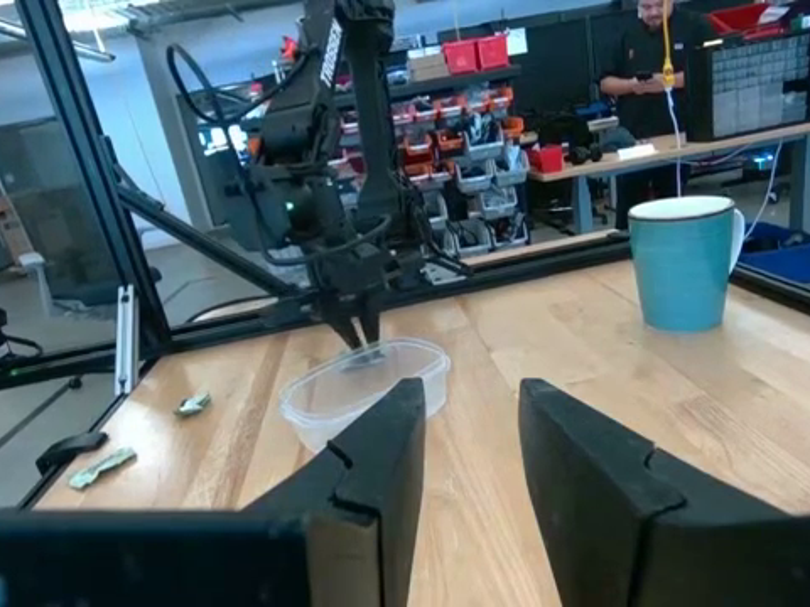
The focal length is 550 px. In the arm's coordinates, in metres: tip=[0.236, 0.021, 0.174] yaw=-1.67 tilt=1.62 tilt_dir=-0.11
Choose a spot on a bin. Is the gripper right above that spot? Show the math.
Bin: pixel (365, 386)
Spot straight below the gripper: below the image
Gap right in the image ~ -0.099 m
Gap up in the image ~ 0.394 m
Image right, in the arm's axes = (cos(yaw), sin(yaw)) = (cos(-1.67), sin(-1.67)) = (-0.099, -0.995)
Image up, in the arm's axes = (-sin(yaw), cos(yaw)) = (0.995, -0.099)
Move = gap right * image right + gap up * image up = -0.099 * (-0.099, -0.995) + 0.394 * (0.995, -0.099) = (0.402, 0.059) m
New position = tip + move = (0.236, 0.021) + (0.402, 0.059) = (0.638, 0.080) m
Length of the move = sqrt(0.402**2 + 0.059**2) = 0.406 m
Lined up (within 0.02 m)? 0.406 >= 0.02, so no
